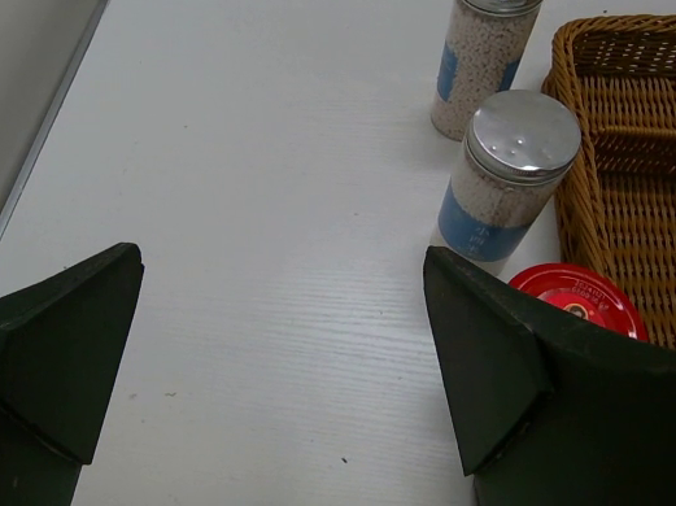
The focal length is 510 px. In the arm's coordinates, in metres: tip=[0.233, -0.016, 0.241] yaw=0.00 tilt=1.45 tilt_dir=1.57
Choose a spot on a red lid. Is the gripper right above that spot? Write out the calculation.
Red lid: pixel (574, 288)
Spot straight below the gripper: (307, 408)
Gap right in the image ≈ 0.132 m
Gap up in the image ≈ 0.028 m
Image right, in the arm's axes = (cos(yaw), sin(yaw)) = (cos(0.00), sin(0.00)) = (1.000, 0.000)
Image up, in the arm's axes = (-sin(yaw), cos(yaw)) = (0.000, 1.000)
Move = gap right * image right + gap up * image up = 0.132 * (1.000, 0.000) + 0.028 * (0.000, 1.000) = (0.132, 0.028) m
Target = tip + move = (0.233, -0.016) + (0.132, 0.028) = (0.365, 0.012) m
Distance to move = sqrt(0.132^2 + 0.028^2) = 0.135 m
Lined up (within 0.02 m)? 0.135 >= 0.02, so no
